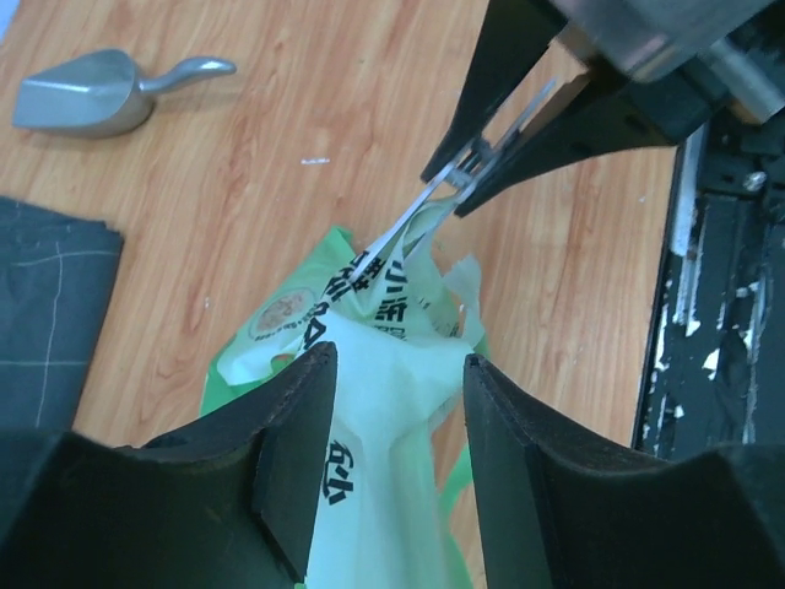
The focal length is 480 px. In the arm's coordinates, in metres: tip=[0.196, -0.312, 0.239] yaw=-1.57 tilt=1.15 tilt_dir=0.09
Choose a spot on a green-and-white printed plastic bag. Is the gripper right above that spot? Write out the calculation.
Green-and-white printed plastic bag: pixel (394, 322)
Going straight down, the gripper lands at: (414, 371)
Gap right in the image ≈ -0.014 m
Gap up in the image ≈ 0.026 m
Image right, in the arm's axes = (cos(yaw), sin(yaw)) = (cos(-1.57), sin(-1.57)) = (0.001, -1.000)
Image up, in the arm's axes = (-sin(yaw), cos(yaw)) = (1.000, 0.001)
Move = gap right × image right + gap up × image up = -0.014 × (0.001, -1.000) + 0.026 × (1.000, 0.001) = (0.026, 0.014) m
New position = tip + move = (0.196, -0.312) + (0.026, 0.014) = (0.222, -0.298) m
Length of the move = √(0.026² + 0.014²) = 0.030 m
Lined up (within 0.02 m)? 0.030 ≥ 0.02, so no
